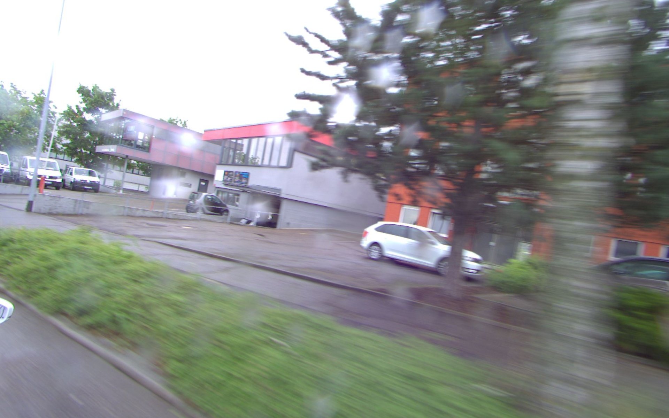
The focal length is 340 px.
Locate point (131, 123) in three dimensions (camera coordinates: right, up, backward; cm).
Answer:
(-1882, 835, -3157)

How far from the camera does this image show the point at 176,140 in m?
32.4

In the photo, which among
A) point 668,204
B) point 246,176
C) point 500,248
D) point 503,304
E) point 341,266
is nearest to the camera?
point 668,204

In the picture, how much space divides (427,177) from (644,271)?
5.42m

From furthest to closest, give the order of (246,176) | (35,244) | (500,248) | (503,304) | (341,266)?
(246,176), (500,248), (341,266), (503,304), (35,244)

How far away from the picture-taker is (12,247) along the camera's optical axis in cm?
548

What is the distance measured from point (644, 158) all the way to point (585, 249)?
493cm

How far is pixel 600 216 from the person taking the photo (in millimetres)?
2217

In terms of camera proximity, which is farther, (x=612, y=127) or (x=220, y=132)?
(x=220, y=132)

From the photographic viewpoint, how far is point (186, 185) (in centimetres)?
3418

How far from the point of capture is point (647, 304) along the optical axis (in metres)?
4.57

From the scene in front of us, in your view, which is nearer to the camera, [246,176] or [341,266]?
[341,266]

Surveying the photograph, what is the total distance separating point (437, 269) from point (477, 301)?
20.5ft

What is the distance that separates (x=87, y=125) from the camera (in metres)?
35.2

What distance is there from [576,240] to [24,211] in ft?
60.3

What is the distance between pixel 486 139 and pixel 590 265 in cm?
247

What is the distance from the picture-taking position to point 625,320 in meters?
4.39

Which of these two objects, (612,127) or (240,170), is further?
(240,170)

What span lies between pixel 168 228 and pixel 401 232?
28.3 ft

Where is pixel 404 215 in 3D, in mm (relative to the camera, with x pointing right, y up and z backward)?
(4020, 142, -20165)

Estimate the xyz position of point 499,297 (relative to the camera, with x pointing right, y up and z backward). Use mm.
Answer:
(3920, -1825, -8229)

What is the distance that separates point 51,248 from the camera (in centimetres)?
516

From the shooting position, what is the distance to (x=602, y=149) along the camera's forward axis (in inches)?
89.5
